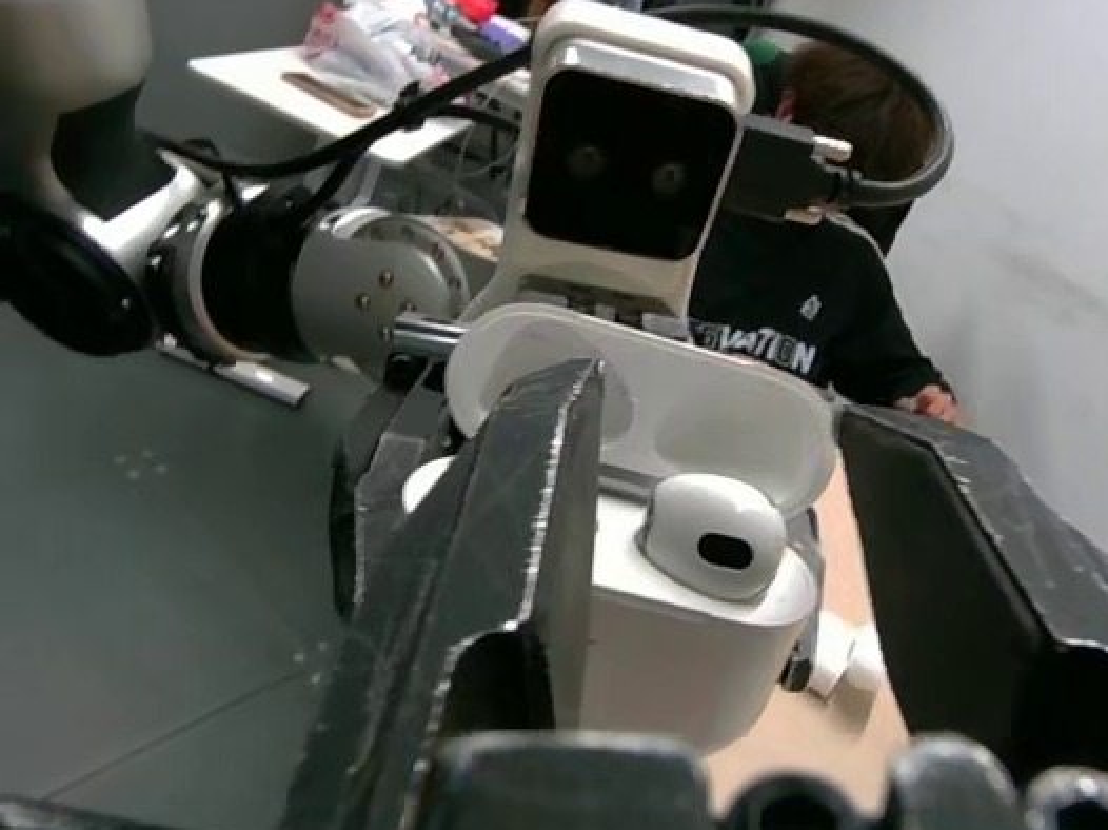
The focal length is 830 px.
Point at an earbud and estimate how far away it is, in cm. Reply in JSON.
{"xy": [713, 534], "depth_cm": 10.9}
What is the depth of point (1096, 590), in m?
0.063
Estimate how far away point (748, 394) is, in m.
0.149
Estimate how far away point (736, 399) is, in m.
0.149
